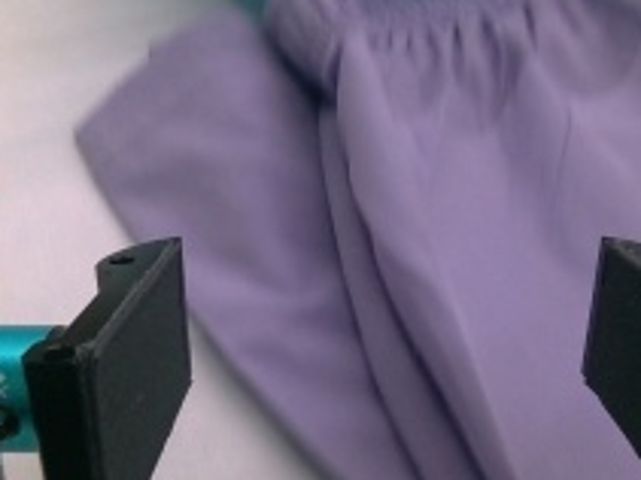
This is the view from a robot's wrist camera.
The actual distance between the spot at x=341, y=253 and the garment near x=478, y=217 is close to 4.4 cm.
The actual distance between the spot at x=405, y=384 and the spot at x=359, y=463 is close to 2.1 cm.
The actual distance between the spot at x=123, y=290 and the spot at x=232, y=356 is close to 7.0 cm.
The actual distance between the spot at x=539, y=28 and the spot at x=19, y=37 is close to 18.0 cm.
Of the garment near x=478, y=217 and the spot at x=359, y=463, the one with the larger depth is the garment near x=478, y=217.
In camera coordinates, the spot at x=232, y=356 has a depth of 15.1 cm.
